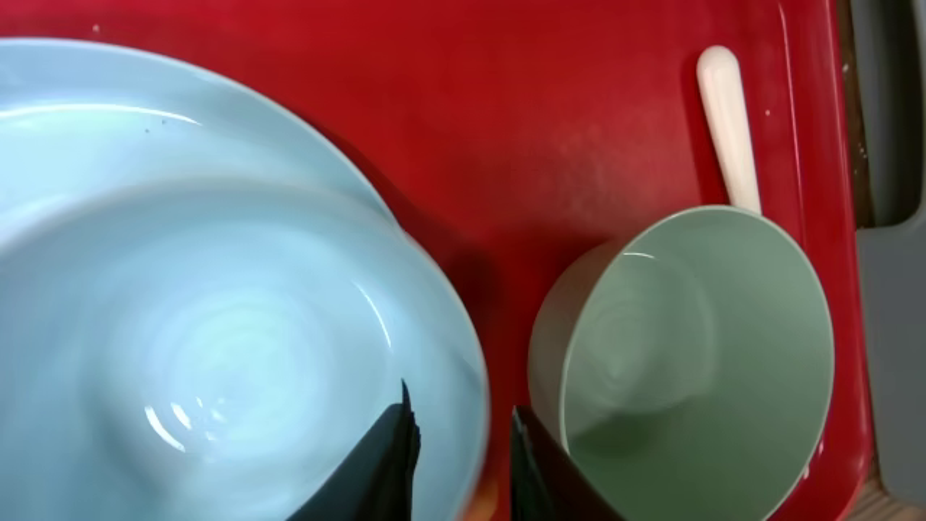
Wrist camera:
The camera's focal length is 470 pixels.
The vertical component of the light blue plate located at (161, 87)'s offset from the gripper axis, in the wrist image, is 59 millimeters up.
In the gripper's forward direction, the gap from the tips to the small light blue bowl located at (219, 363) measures 46 millimeters.
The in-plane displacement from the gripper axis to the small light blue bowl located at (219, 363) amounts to 75 millimeters to the left and 20 millimeters down.
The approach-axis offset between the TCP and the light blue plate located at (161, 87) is 63 millimeters.
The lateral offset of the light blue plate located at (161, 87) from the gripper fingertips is 81 millimeters to the left.
